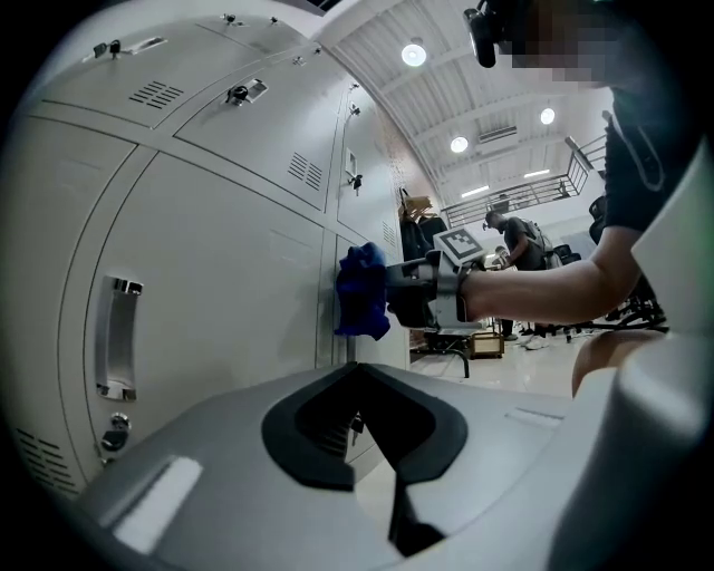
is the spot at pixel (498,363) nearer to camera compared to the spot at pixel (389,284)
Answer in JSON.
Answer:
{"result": false}
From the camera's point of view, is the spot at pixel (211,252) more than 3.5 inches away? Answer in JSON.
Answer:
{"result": true}
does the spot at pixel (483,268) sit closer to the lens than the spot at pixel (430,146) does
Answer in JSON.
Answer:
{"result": true}
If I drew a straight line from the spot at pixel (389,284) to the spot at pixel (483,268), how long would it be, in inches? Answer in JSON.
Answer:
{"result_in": 6}
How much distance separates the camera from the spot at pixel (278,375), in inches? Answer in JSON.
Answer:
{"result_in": 7}
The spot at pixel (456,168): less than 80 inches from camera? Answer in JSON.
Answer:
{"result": false}
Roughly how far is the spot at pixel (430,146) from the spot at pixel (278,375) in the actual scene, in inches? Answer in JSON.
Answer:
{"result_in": 217}
